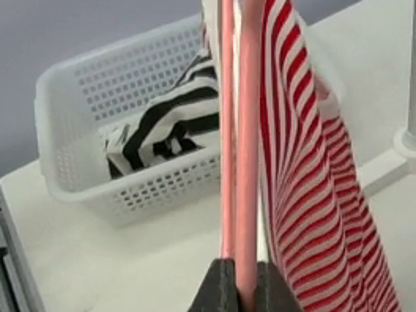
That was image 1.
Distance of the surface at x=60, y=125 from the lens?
about 31.2 inches
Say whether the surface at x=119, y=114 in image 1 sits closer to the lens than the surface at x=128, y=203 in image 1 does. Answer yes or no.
no
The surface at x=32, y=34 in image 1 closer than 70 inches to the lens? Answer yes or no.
yes
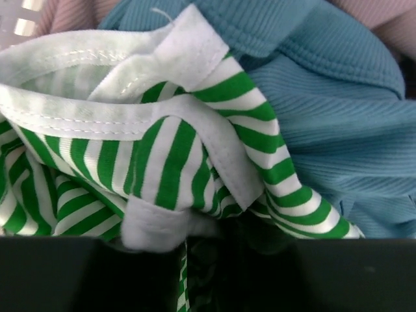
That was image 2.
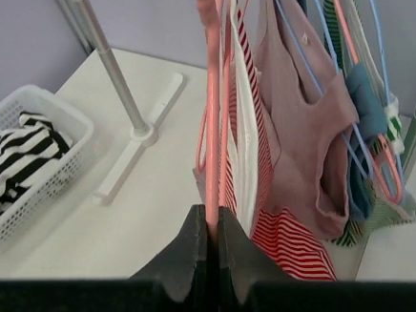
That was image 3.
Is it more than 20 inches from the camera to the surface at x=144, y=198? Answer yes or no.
yes
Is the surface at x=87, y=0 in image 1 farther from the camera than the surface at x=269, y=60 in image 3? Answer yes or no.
yes
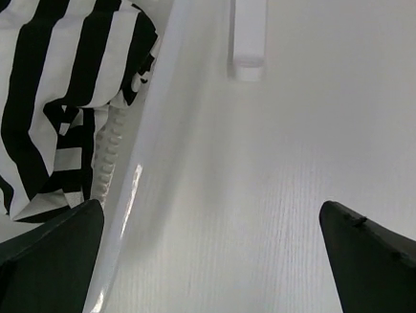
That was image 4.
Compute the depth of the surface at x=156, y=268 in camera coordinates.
about 14.3 inches
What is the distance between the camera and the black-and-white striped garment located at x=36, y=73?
about 10.2 inches
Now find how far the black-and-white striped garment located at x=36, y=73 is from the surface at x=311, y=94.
about 9.5 inches
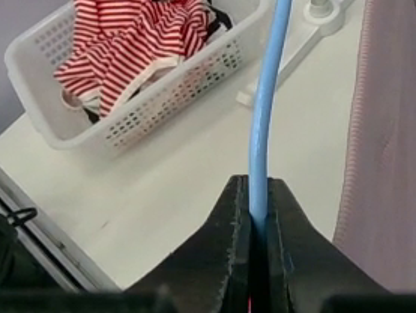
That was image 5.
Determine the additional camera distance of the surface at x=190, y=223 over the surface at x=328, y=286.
about 26.4 inches
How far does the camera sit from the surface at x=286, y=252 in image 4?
about 14.1 inches
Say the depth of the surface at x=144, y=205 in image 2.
about 2.7 inches
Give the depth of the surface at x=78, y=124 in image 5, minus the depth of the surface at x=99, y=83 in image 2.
30.2 inches
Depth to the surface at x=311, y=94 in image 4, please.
about 14.2 inches
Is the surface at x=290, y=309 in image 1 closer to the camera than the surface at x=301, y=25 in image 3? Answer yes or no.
yes
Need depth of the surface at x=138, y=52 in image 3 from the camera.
about 39.8 inches
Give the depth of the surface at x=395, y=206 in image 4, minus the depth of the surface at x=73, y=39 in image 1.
-19.7 inches
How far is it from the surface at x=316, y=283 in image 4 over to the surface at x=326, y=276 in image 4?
about 0.5 inches
